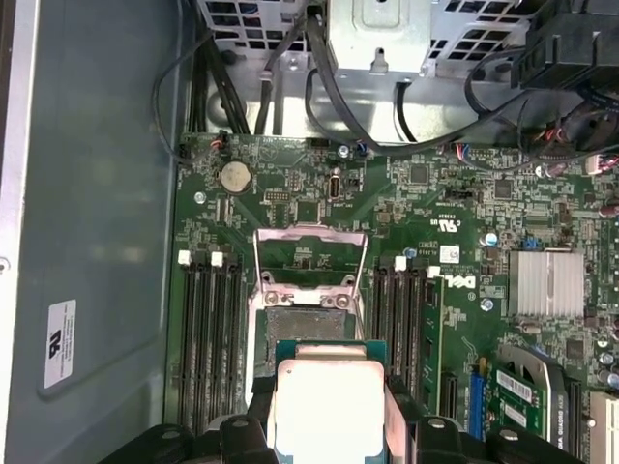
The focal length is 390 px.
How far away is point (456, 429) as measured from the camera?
0.346ft

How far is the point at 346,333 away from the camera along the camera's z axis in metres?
0.252

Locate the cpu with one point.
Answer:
(325, 406)

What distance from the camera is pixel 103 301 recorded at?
0.568 feet

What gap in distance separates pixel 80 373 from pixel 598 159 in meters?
0.324

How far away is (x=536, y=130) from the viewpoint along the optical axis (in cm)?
26.2

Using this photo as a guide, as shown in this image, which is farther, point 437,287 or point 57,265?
point 437,287

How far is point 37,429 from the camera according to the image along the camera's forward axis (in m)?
0.130

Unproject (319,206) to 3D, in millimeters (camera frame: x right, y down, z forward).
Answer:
(8, -20, 257)

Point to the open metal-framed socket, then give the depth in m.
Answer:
(307, 325), 0.251 m

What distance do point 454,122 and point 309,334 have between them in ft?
0.595

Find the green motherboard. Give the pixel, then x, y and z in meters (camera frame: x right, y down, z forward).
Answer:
(435,208), at (0.086, -0.019, 0.258)

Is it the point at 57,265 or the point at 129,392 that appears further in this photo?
the point at 129,392

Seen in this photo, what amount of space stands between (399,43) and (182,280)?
189 millimetres

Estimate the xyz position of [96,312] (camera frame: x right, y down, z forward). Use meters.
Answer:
(-0.093, 0.034, 0.167)

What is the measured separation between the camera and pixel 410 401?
126 millimetres

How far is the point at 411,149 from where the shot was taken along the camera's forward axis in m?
0.250

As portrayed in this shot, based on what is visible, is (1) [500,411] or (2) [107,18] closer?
(2) [107,18]

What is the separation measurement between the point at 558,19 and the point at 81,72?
0.217 metres

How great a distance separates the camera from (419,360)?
25.0 centimetres
